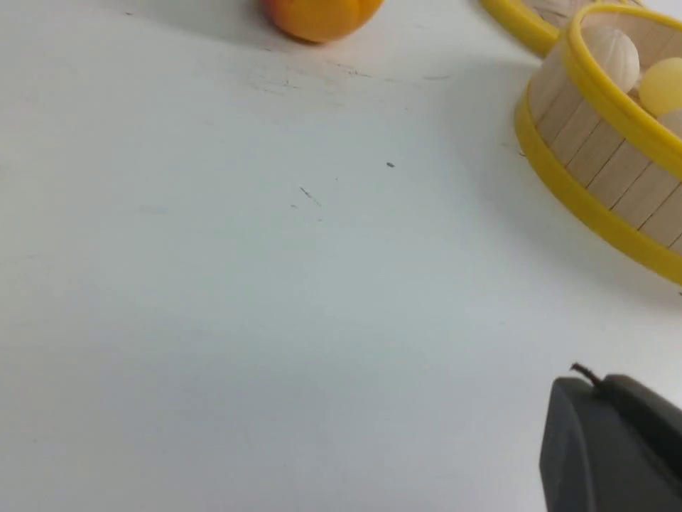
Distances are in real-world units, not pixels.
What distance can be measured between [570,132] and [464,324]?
15.5cm

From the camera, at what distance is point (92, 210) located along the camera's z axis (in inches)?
10.02

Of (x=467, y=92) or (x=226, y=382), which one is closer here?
(x=226, y=382)

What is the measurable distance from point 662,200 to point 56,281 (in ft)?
0.968

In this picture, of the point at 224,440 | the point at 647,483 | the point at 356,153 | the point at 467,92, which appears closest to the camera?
the point at 647,483

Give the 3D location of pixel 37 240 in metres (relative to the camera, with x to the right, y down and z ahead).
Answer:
(-0.111, -0.006, 0.236)

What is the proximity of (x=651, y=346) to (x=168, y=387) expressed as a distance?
0.757 feet

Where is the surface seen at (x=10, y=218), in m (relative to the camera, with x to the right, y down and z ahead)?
(-0.122, -0.014, 0.238)

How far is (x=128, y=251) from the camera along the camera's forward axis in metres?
0.246

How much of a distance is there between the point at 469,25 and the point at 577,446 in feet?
1.539

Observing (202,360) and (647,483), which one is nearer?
(647,483)

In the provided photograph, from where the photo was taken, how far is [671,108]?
42.1 cm

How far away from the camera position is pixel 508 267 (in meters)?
0.317

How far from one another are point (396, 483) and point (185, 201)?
0.143m

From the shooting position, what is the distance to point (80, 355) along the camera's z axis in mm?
210

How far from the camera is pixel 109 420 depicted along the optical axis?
19.9 cm

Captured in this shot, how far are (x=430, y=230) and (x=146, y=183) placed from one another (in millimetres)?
135

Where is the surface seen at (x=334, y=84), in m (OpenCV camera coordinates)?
(-0.004, -0.101, 0.380)

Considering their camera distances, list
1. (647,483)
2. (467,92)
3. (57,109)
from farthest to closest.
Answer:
(467,92), (57,109), (647,483)

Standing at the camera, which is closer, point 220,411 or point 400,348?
point 220,411

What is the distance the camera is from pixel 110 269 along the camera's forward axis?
23.7cm

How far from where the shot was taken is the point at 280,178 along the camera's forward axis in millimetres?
305

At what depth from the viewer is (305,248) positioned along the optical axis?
278 mm
